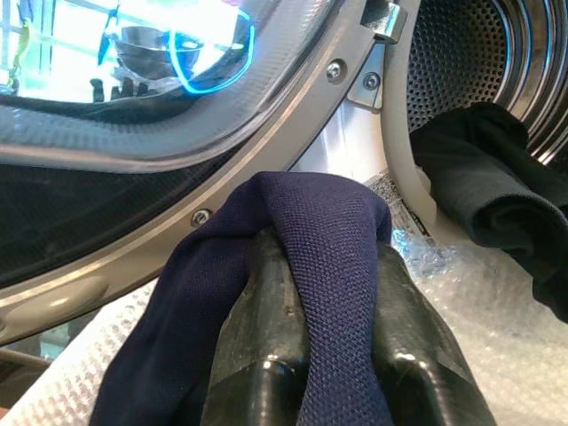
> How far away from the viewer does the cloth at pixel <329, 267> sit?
2.5 inches.
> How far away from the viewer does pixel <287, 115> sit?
7.2 inches.
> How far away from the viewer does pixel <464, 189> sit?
8.6 inches.
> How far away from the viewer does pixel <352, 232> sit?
2.7 inches.
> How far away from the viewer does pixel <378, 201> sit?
3.5 inches.
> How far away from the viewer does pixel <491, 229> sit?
8.4 inches.
